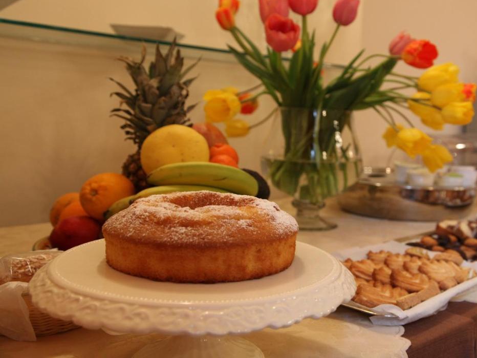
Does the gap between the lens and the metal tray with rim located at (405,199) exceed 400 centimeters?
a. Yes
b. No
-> b
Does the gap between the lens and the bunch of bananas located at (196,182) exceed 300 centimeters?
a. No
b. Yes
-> a
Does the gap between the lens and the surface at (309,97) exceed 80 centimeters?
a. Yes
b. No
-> a
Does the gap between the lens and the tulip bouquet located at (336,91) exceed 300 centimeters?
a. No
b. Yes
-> a
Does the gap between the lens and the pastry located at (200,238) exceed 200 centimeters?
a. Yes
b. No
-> b
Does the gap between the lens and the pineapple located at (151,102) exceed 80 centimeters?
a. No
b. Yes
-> b
